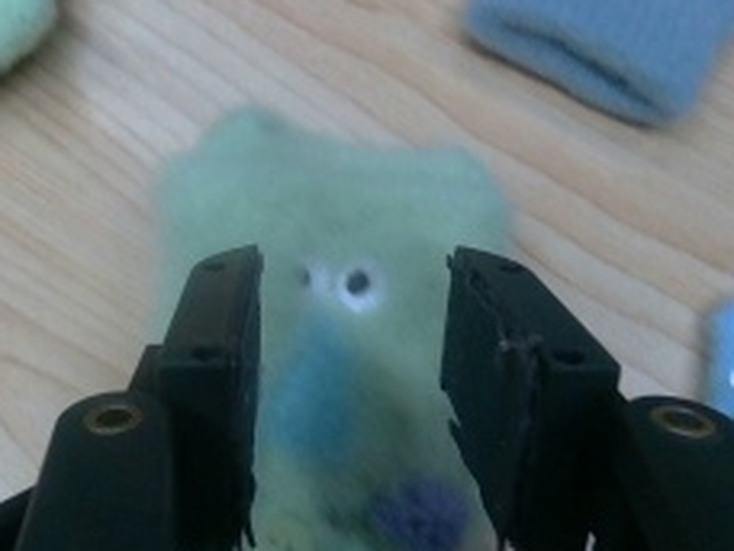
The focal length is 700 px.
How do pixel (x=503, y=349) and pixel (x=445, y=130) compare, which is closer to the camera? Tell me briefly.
It's pixel (x=503, y=349).
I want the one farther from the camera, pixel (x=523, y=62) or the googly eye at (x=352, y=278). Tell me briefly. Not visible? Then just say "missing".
Pixel (x=523, y=62) is farther.
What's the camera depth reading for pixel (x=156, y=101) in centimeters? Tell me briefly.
That's 16.6cm.
